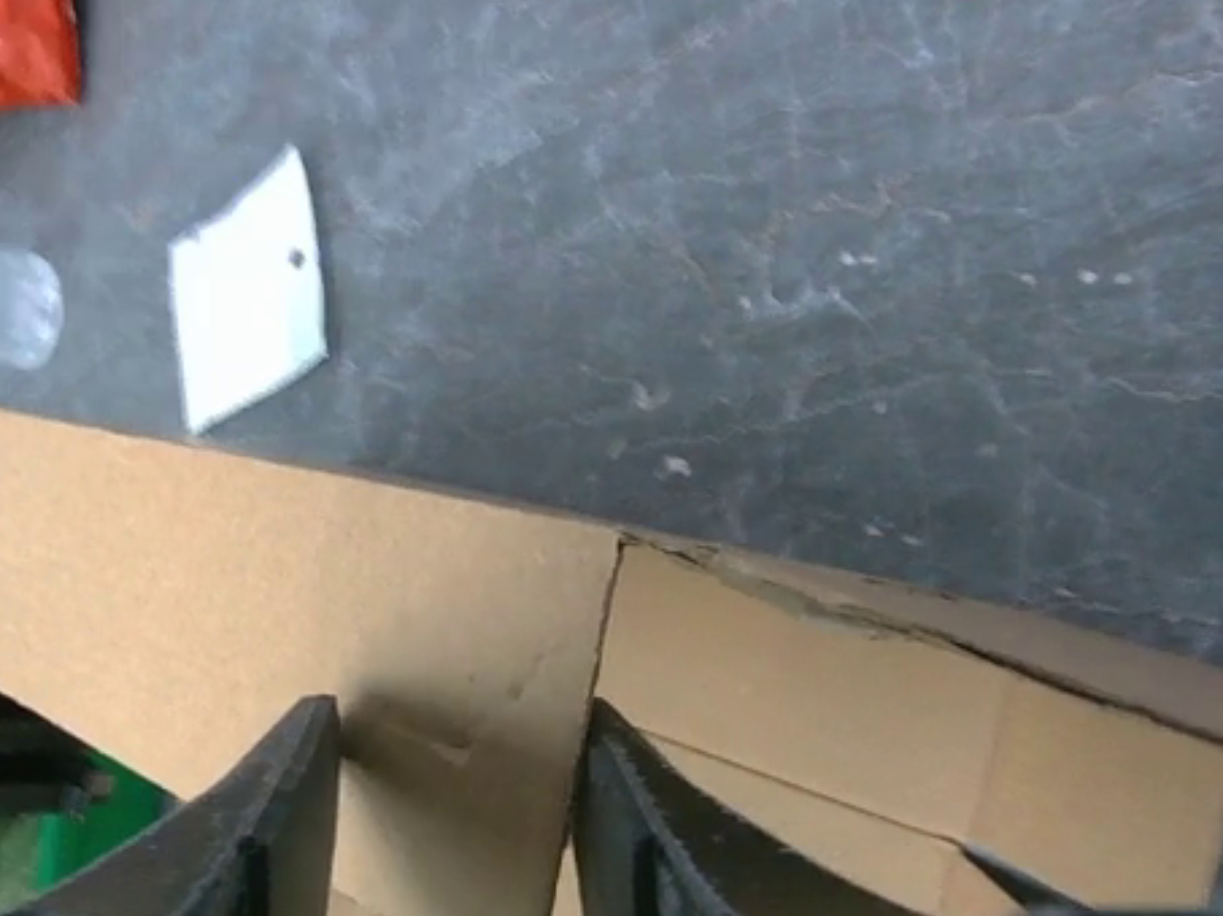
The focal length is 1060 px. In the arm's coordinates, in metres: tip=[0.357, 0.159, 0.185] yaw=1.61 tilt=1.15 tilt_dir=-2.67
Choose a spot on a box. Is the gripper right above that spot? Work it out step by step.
Box: at (897, 728)
Spot straight below the gripper: (449, 717)
Gap right in the image ≈ 0.000 m
Gap up in the image ≈ -0.007 m
Image right, in the arm's axes = (cos(yaw), sin(yaw)) = (cos(1.61), sin(1.61)) = (-0.039, 0.999)
Image up, in the arm's axes = (-sin(yaw), cos(yaw)) = (-0.999, -0.039)
Move = gap right · image right + gap up · image up = 0.000 · (-0.039, 0.999) + (-0.007) · (-0.999, -0.039) = (0.007, 0.000) m
Goal = tip + move = (0.357, 0.159) + (0.007, 0.000) = (0.364, 0.159) m
Distance to move = √(0.007² + 0.000²) = 0.007 m
Lined up (within 0.02 m)? 0.007 < 0.02, so yes
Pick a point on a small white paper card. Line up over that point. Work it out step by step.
Small white paper card: at (244, 274)
Spot straight below the gripper: (449, 717)
Gap right in the image ≈ -0.277 m
Gap up in the image ≈ 0.189 m
Image right, in the arm's axes = (cos(yaw), sin(yaw)) = (cos(1.61), sin(1.61)) = (-0.039, 0.999)
Image up, in the arm's axes = (-sin(yaw), cos(yaw)) = (-0.999, -0.039)
Move = gap right · image right + gap up · image up = -0.277 · (-0.039, 0.999) + 0.189 · (-0.999, -0.039) = (-0.178, -0.284) m
Goal = tip + move = (0.357, 0.159) + (-0.178, -0.284) = (0.179, -0.125) m
Distance to move = √((-0.178)² + (-0.284)²) = 0.335 m
Lined up to begin with (within 0.02 m)? 0.335 ≥ 0.02, so no
